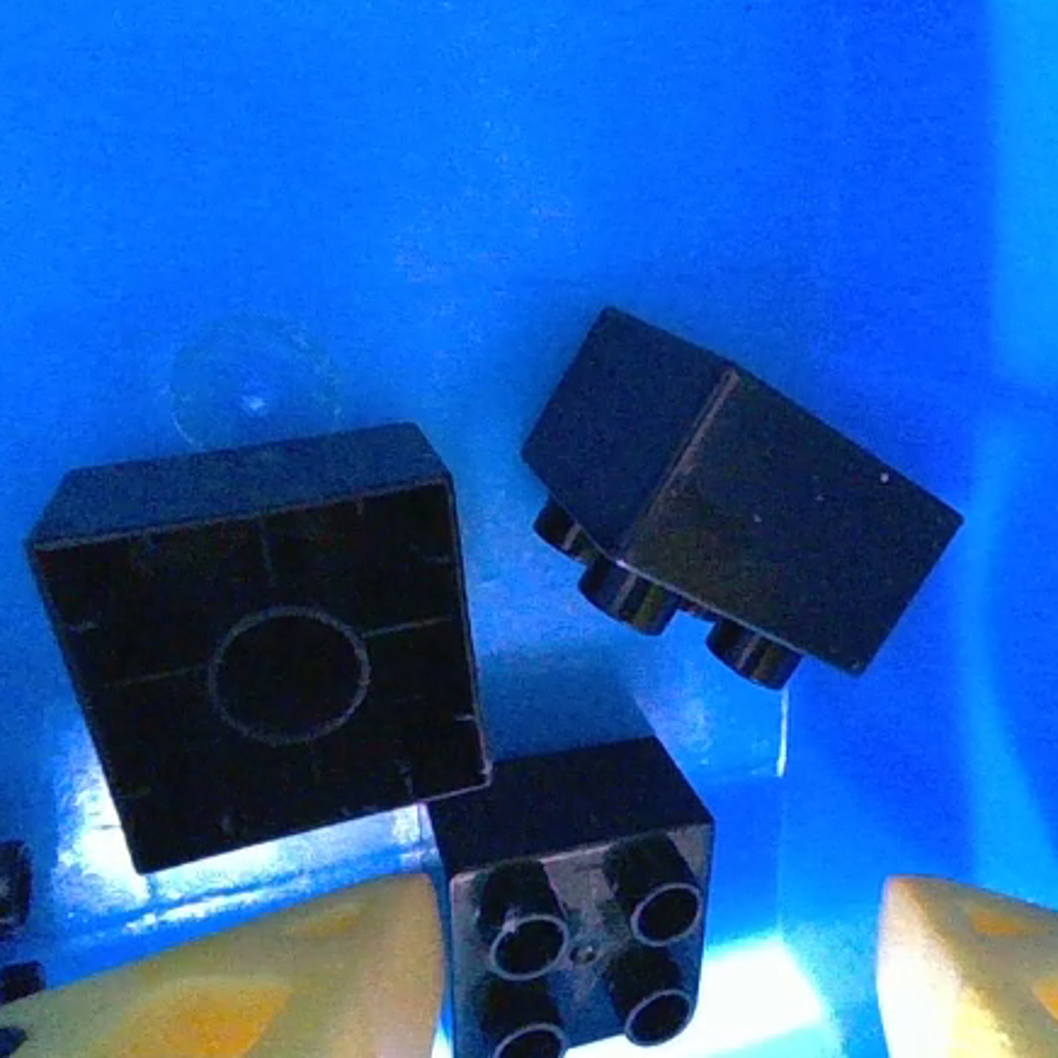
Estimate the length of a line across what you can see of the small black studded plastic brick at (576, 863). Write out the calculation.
Real size ≈ 3.5 cm
Endpoints: (566, 750), (592, 1042)
Size in the image = √((592 - 566)² + (1042 - 750)²) = 293 px
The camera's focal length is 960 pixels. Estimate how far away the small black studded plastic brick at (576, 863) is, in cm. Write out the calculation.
Depth = focal length · real size / size in the image = 960 · 3.5 / 293 = 11.5 cm
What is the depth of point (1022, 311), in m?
0.082
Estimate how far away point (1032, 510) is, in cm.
8.4
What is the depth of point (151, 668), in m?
0.082
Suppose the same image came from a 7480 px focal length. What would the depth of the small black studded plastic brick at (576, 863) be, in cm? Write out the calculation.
Depth = focal length · real size / size in the image = 7480 · 3.5 / 293 = 89.4 cm
